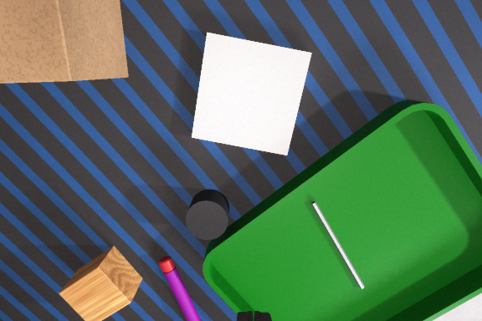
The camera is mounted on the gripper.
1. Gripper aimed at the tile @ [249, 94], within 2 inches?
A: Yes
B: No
B
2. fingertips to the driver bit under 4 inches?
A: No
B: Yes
A
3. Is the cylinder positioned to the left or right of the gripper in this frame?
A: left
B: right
A
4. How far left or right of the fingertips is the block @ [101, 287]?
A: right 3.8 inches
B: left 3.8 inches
B
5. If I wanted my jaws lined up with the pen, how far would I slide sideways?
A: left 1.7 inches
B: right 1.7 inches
A
